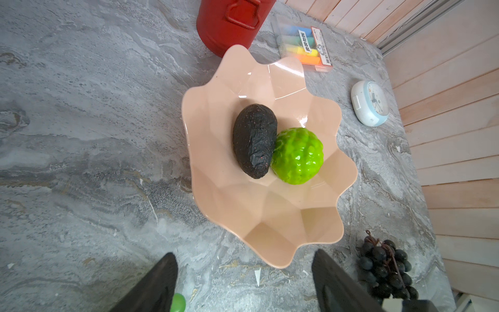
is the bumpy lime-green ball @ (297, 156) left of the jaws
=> no
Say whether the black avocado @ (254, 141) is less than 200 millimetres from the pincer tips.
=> yes
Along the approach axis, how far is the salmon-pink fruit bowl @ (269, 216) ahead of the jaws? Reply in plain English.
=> Looking down the gripper's axis, the fingertips are behind the salmon-pink fruit bowl @ (269, 216) by 11 centimetres.
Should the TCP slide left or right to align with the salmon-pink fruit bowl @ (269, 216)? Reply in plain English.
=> Measured against the claw, the salmon-pink fruit bowl @ (269, 216) lies right.
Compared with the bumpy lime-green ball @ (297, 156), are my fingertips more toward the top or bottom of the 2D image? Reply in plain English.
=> The fingertips are nearer the bottom of the 2D image than the bumpy lime-green ball @ (297, 156).
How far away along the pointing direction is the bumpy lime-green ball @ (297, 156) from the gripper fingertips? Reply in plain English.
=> The axial distance from the jaws to the bumpy lime-green ball @ (297, 156) is 14 centimetres.
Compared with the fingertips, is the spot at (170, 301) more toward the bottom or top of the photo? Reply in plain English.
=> The spot at (170, 301) is nearer the bottom of the photo than the fingertips.
